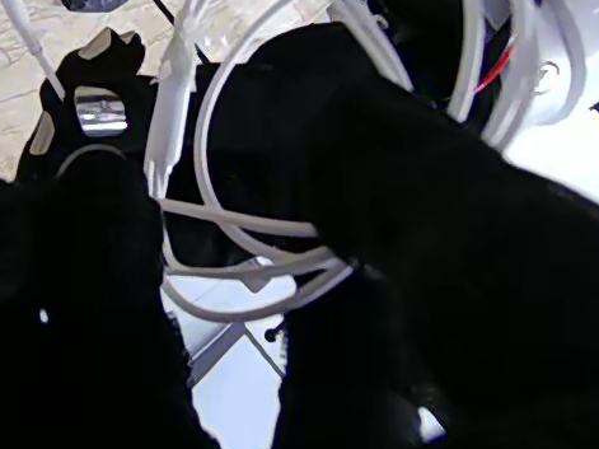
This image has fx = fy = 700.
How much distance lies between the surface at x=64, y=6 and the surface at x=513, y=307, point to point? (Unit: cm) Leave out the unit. 44.1
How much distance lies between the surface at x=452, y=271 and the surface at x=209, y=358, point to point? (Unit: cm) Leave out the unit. 92.2
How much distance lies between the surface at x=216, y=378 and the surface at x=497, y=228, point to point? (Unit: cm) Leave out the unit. 91.7
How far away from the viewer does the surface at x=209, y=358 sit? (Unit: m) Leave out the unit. 0.969
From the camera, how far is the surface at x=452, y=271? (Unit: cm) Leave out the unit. 7.6
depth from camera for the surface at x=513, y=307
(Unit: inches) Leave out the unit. 2.8
